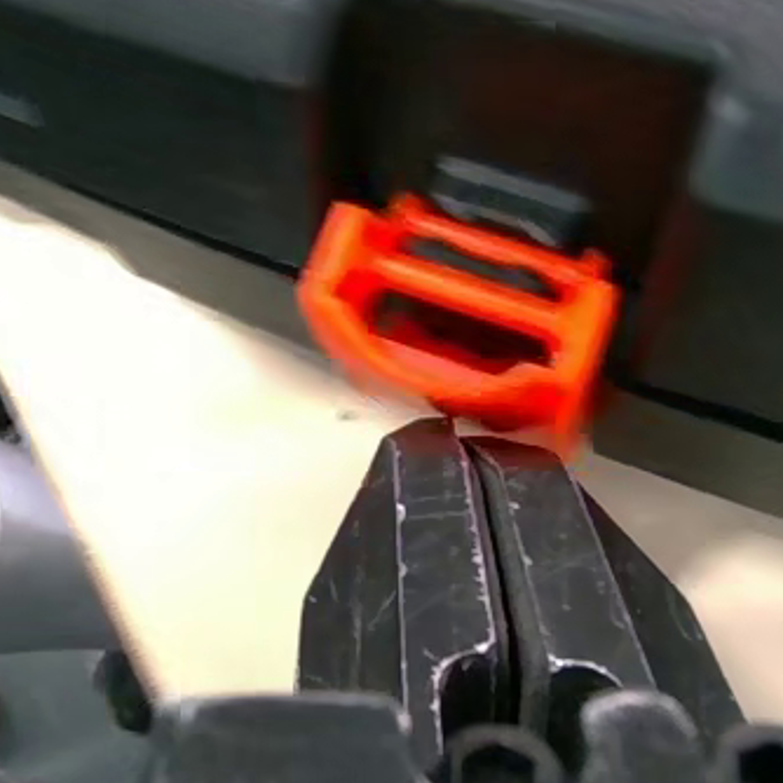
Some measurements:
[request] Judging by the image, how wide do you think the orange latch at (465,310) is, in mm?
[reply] 17mm
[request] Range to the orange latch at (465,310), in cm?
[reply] 8.3cm
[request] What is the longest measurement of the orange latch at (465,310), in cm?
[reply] 2.7cm
